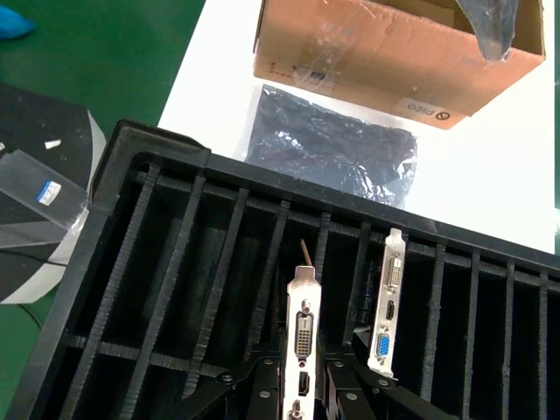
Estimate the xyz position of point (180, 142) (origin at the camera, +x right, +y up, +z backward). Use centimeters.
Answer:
(-7.9, 5.4, -26.6)

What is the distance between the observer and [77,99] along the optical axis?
1.094 m

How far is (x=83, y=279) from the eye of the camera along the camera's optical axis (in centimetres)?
22.3

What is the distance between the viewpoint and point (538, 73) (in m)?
0.591

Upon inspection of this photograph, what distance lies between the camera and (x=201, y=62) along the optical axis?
46.9cm

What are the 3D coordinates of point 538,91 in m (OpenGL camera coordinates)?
(0.441, 0.208, -0.583)

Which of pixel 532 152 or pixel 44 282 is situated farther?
pixel 44 282

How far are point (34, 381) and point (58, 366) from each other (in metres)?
0.014

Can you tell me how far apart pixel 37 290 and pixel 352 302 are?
0.813 m

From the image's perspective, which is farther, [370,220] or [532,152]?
[532,152]

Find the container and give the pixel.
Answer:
[148, 255]

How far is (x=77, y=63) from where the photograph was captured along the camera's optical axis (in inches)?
44.18

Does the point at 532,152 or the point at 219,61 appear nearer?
the point at 219,61

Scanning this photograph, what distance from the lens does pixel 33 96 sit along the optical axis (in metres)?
0.825

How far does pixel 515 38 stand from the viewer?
16.08 inches

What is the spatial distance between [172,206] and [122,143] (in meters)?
0.073

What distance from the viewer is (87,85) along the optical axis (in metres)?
1.112

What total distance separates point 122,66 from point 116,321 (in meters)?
1.153
